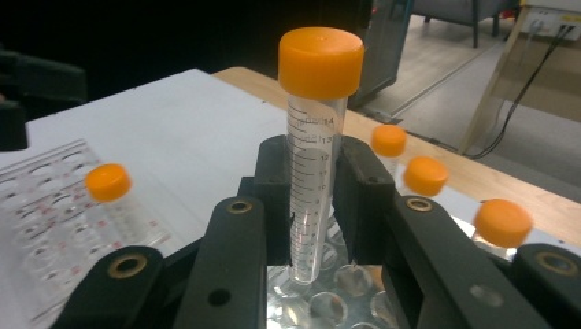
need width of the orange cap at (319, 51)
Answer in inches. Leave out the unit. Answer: 0.8
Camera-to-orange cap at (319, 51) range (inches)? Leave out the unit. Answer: 2.6
